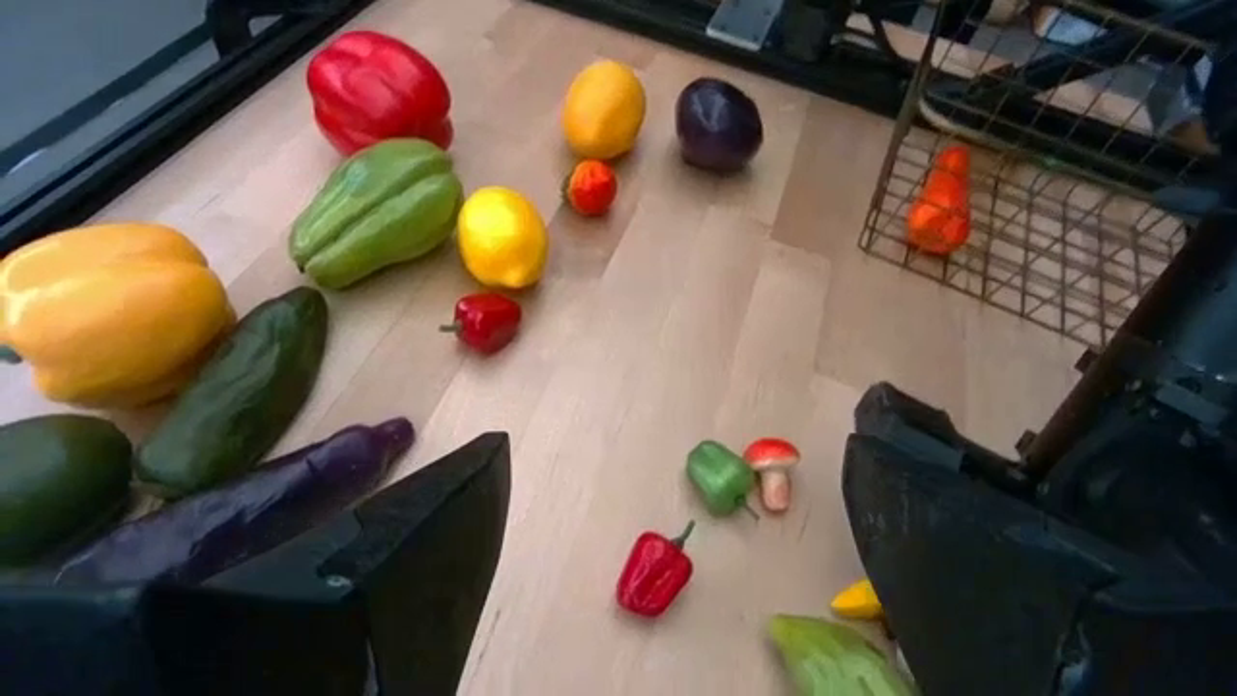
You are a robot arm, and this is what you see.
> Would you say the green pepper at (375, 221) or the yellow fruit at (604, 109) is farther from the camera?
The yellow fruit.
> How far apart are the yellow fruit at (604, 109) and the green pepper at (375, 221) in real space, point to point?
17.9 cm.
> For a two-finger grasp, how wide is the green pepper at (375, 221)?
6.4 cm.
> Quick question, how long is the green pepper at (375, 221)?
9.7 cm.
